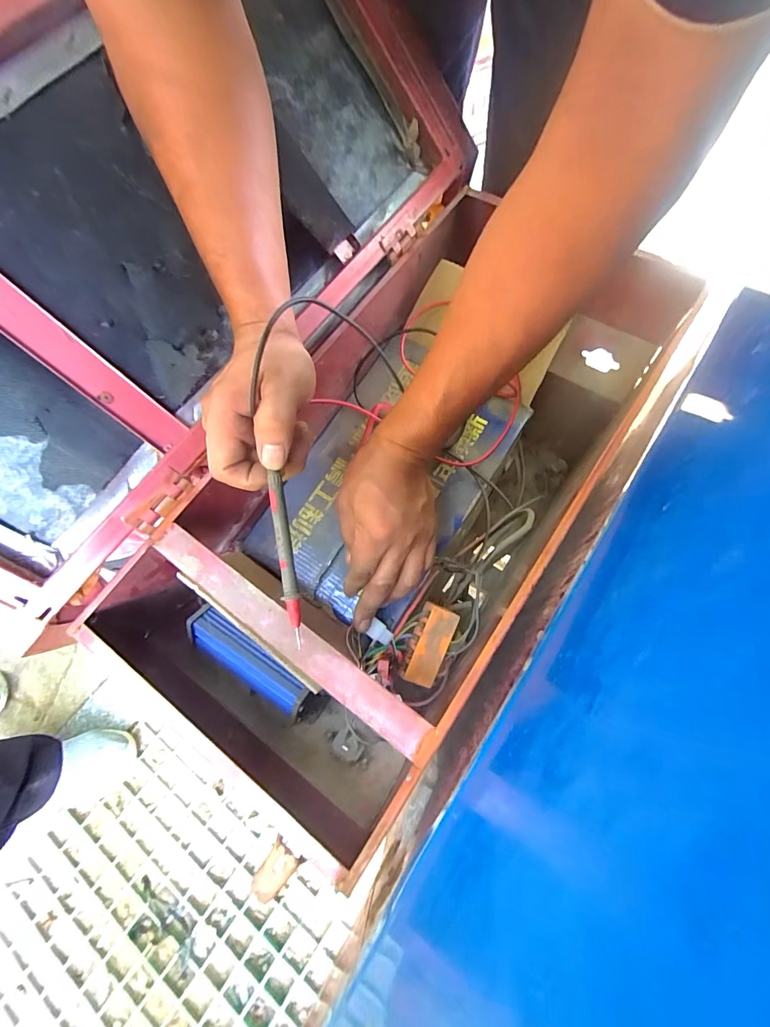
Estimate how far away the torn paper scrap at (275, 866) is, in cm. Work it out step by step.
Edges: (290, 849), (257, 900)
Physical size ≈ 4.3 cm
Size in pixels = √((290 - 257)² + (900 - 849)²) = 61 px
Focal length ≈ 400 px
Depth = focal length · physical size / size in pixels = 400 · 4.3 / 61 = 28.2 cm
